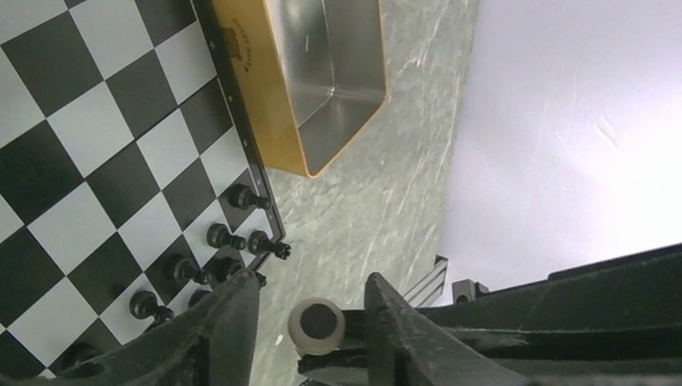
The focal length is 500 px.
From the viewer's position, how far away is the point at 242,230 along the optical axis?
1.082 ft

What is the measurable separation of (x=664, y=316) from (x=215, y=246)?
0.761 ft

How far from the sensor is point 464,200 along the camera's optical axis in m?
0.83

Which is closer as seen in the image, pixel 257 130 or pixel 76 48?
pixel 76 48

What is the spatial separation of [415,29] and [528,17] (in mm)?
286

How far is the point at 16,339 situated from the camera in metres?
0.21

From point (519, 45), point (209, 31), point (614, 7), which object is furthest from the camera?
point (519, 45)

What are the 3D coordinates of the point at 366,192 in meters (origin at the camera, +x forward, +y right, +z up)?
(0.523, 0.027, 0.000)

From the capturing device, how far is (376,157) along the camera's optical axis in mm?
523

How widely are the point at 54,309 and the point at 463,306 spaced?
18.1 centimetres

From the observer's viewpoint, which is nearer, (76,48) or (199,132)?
(76,48)

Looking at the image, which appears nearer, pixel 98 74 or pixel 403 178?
pixel 98 74

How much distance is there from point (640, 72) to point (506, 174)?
8.70 inches

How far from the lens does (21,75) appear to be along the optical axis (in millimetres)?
188

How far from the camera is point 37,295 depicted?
0.691 ft

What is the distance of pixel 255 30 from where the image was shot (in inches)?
10.38

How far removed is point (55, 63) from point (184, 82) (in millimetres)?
69

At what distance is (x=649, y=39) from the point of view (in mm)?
662

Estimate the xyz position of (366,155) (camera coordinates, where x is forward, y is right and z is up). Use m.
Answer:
(0.503, 0.026, 0.037)

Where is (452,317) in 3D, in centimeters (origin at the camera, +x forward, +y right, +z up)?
(15.5, 3.5, -3.9)

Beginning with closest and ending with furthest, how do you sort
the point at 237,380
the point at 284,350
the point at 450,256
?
1. the point at 237,380
2. the point at 284,350
3. the point at 450,256

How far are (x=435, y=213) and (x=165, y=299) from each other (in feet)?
1.74

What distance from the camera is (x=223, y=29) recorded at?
275 millimetres
